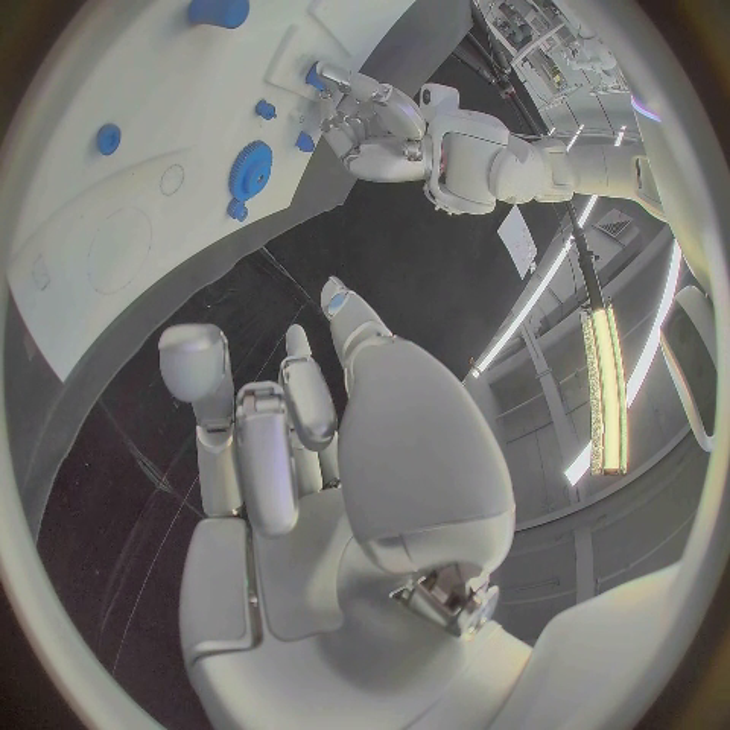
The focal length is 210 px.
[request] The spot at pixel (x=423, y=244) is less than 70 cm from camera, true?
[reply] No.
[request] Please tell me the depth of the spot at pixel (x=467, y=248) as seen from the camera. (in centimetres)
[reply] Around 94.3 cm.
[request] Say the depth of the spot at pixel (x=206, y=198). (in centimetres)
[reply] That's 14.8 cm.
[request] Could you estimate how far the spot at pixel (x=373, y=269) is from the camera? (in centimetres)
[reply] Estimated at 99.3 cm.
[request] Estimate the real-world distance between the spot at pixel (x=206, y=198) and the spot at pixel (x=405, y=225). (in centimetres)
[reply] Close to 95.7 cm.
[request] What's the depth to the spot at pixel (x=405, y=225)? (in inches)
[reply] About 36.1 in.
